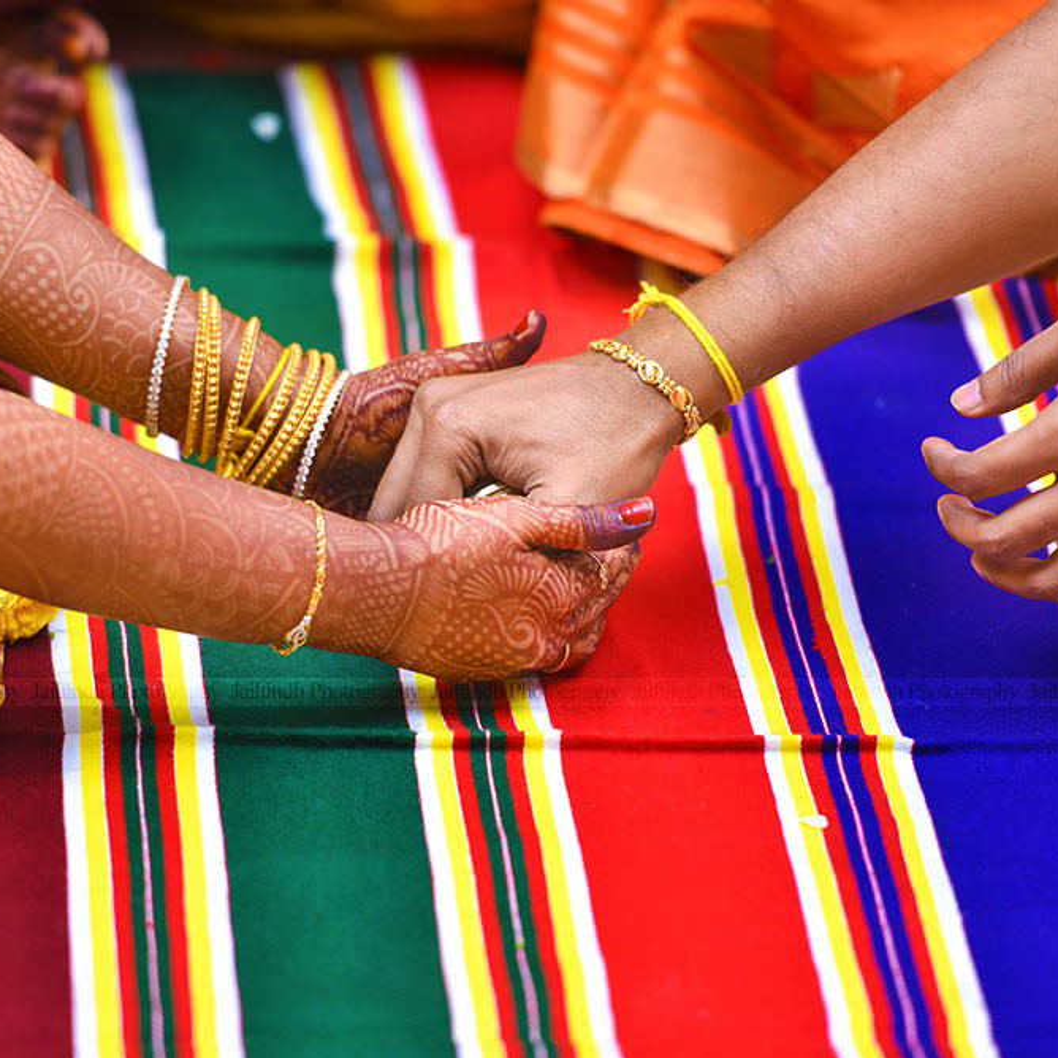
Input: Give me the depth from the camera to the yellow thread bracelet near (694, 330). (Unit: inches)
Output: approximately 39.4 inches
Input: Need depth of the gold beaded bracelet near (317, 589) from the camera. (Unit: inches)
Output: approximately 36.0 inches
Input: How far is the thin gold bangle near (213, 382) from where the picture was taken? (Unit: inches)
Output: approximately 39.9 inches
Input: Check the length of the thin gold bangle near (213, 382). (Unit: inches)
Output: approximately 2.6 inches
